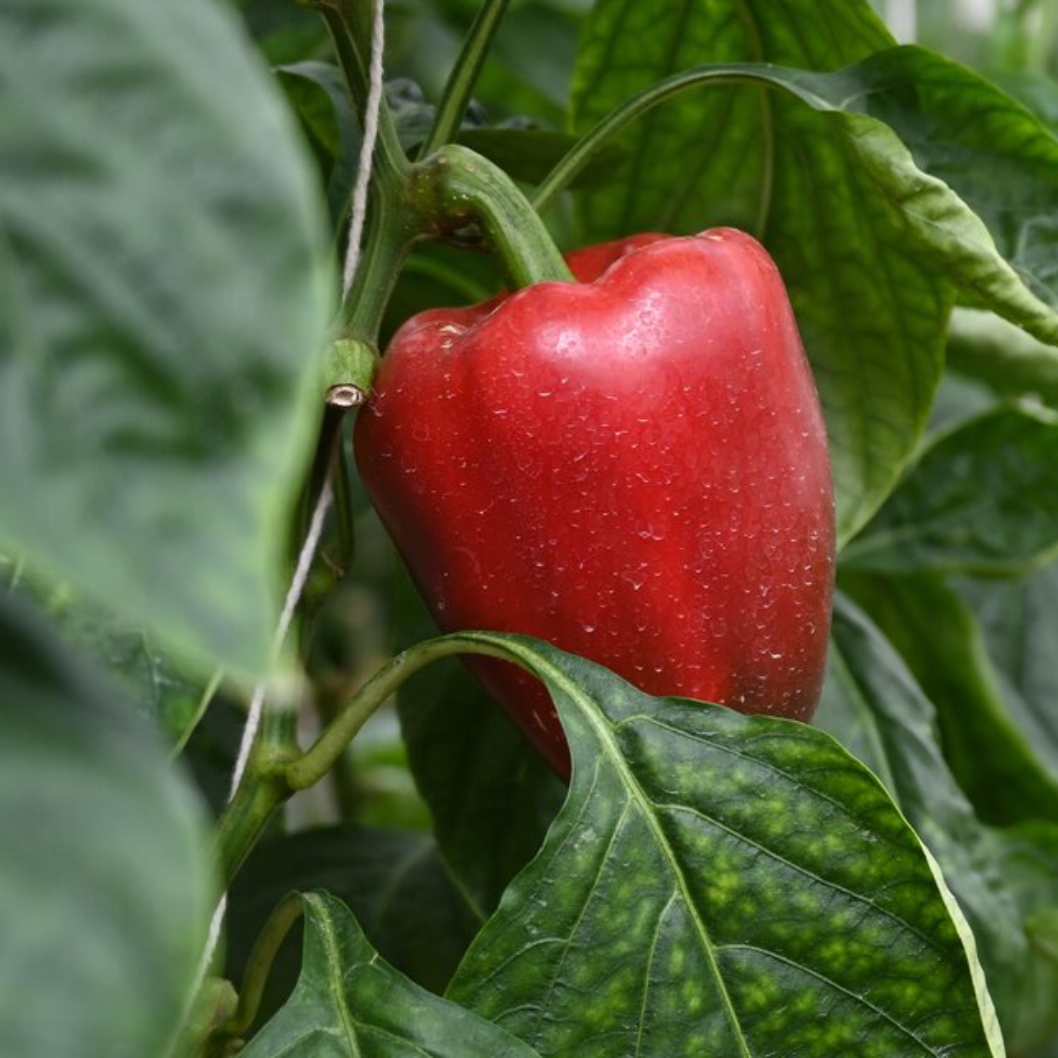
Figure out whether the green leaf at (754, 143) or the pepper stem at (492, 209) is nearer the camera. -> That's the pepper stem.
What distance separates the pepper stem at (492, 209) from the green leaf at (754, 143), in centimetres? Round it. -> Looks like 9 cm.
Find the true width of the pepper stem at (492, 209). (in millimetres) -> About 12 mm, judging by the image.
